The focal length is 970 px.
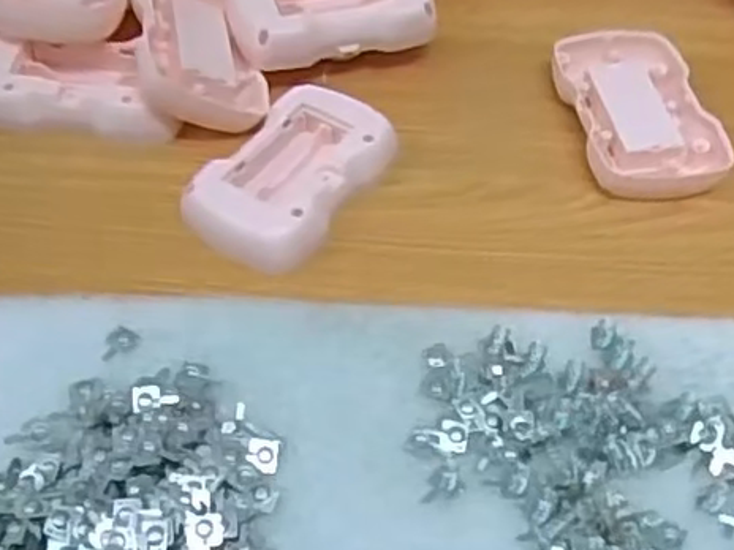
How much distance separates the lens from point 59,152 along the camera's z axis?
1.276 feet

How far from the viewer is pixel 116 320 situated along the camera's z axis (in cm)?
32.7

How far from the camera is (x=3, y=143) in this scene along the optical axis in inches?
15.30

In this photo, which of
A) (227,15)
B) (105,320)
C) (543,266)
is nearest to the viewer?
(105,320)

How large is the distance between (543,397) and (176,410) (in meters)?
0.12

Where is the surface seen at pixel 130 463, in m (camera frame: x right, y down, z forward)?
(-0.071, 0.057, 0.287)

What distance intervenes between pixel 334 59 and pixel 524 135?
0.09 m

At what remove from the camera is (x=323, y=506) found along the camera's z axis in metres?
0.29

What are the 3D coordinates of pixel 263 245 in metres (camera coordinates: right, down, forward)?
(-0.037, -0.010, 0.344)

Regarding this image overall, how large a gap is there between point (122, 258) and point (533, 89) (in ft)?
0.64

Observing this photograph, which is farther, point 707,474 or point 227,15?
point 227,15

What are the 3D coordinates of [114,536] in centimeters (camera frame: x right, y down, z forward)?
(-7.2, 7.5, 27.4)

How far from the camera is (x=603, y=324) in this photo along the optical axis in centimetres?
33.5

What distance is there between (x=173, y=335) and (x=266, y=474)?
0.06 metres

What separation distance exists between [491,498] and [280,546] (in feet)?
0.21

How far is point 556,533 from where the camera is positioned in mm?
283

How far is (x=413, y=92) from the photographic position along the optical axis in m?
0.42

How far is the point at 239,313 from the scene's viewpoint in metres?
0.33

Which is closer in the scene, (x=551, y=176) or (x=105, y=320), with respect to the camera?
(x=105, y=320)

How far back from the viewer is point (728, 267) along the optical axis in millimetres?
371

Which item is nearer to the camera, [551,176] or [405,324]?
[405,324]

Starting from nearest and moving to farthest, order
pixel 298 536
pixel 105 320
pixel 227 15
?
pixel 298 536 → pixel 105 320 → pixel 227 15

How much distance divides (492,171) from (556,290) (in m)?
0.06
